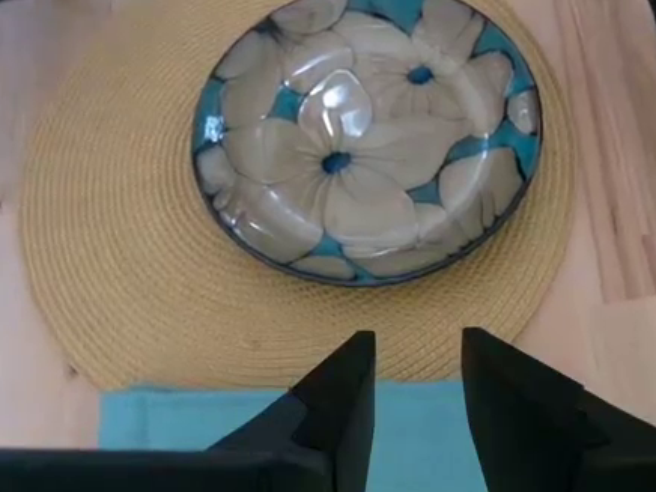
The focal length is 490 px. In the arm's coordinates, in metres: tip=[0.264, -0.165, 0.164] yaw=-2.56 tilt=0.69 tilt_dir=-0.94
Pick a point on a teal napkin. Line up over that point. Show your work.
Teal napkin: pixel (176, 432)
Spot straight below the gripper: (407, 405)
Offset right in the image ≈ -0.125 m
Offset up in the image ≈ -0.014 m
Image right, in the arm's axes = (cos(yaw), sin(yaw)) = (cos(-2.56), sin(-2.56)) = (-0.836, -0.549)
Image up, in the arm's axes = (-sin(yaw), cos(yaw)) = (0.549, -0.836)
Move = offset right * image right + offset up * image up = -0.125 * (-0.836, -0.549) + (-0.014) * (0.549, -0.836) = (0.097, 0.080) m
Goal = tip + move = (0.264, -0.165) + (0.097, 0.080) = (0.361, -0.085) m
Length of the move = sqrt(0.097^2 + 0.080^2) = 0.126 m
Already lined up (within 0.02 m)? 0.126 >= 0.02, so no
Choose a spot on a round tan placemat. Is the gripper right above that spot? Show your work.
Round tan placemat: pixel (116, 265)
Spot straight below the gripper: (407, 405)
Offset right in the image ≈ -0.183 m
Offset up in the image ≈ 0.088 m
Image right, in the arm's axes = (cos(yaw), sin(yaw)) = (cos(-2.56), sin(-2.56)) = (-0.836, -0.549)
Image up, in the arm's axes = (-sin(yaw), cos(yaw)) = (0.549, -0.836)
Move = offset right * image right + offset up * image up = -0.183 * (-0.836, -0.549) + 0.088 * (0.549, -0.836) = (0.201, 0.027) m
Goal = tip + move = (0.264, -0.165) + (0.201, 0.027) = (0.465, -0.138) m
Length of the move = sqrt(0.201^2 + 0.027^2) = 0.203 m
Lined up (within 0.02 m)? 0.203 >= 0.02, so no
